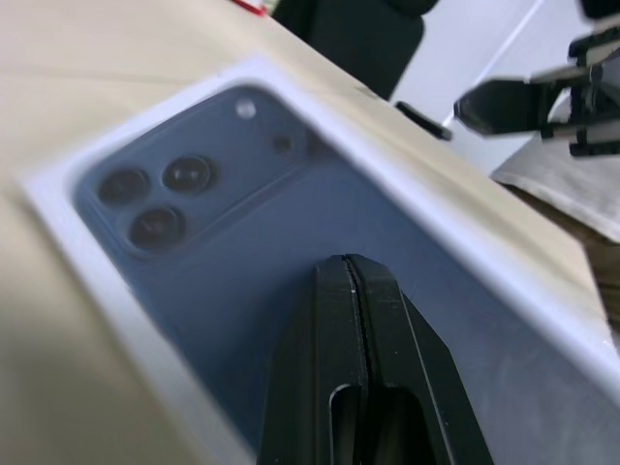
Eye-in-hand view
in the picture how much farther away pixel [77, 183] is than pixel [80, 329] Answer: 2.4cm behind.
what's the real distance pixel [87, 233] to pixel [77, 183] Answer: They're about 2.0cm apart.
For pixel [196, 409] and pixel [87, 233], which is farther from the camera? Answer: pixel [87, 233]
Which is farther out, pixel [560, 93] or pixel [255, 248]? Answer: The more distant is pixel [560, 93].
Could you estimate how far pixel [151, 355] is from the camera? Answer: 8.9cm from the camera.
